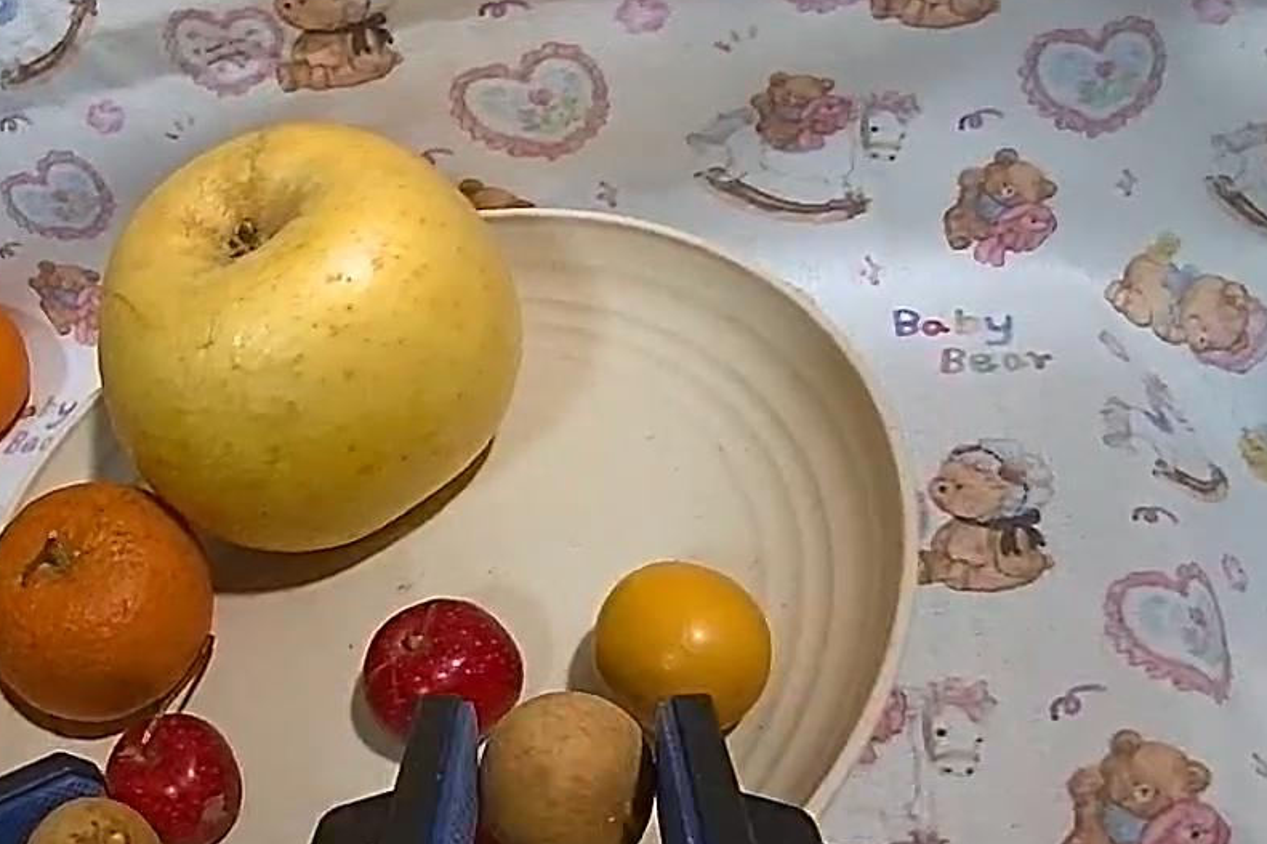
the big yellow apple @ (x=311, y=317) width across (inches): 3.1
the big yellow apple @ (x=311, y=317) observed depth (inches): 6.2
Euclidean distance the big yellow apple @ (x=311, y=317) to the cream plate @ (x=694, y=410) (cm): 9.1
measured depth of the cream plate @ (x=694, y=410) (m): 0.214
